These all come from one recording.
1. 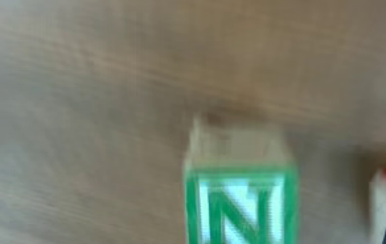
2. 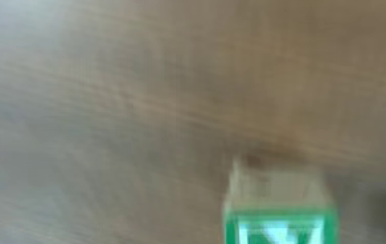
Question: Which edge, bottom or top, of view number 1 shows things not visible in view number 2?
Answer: Bottom

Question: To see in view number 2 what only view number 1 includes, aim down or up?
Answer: Down

